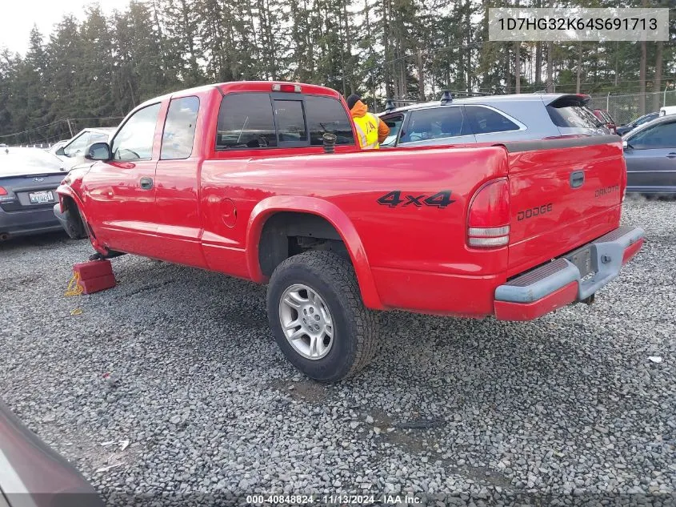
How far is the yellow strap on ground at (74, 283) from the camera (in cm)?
509.4
